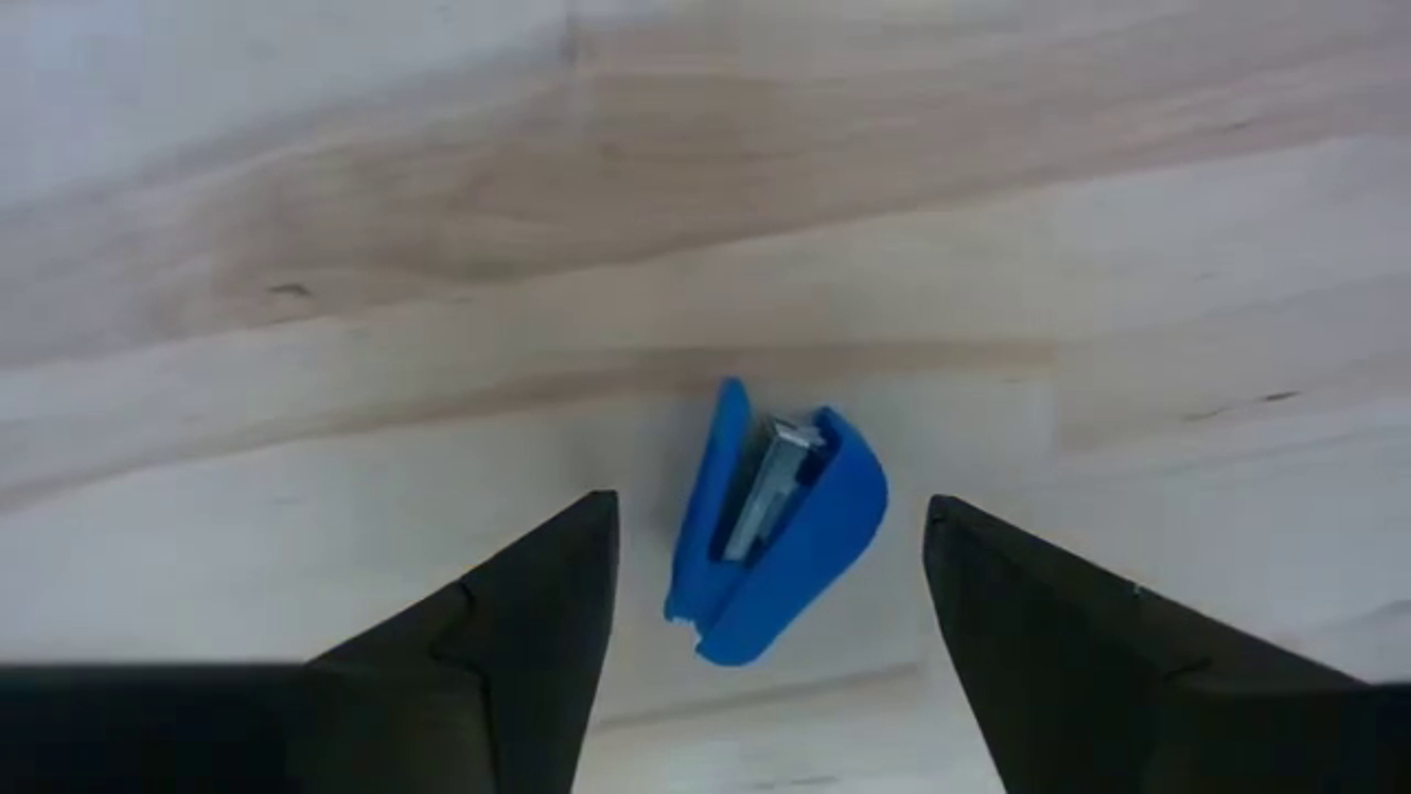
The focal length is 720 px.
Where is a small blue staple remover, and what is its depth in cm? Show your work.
Location: (785, 508)
Opposite edges: (686, 510), (856, 558)
Apparent size = √((856 − 686)² + (558 − 510)²) = 177 px
Actual size ≈ 2.6 cm
Distance = focal length × actual size ÷ apparent size = 720 × 2.6 ÷ 177 = 10.6 cm
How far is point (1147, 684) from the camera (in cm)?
5.9
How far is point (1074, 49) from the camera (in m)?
0.10
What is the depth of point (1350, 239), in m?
0.11
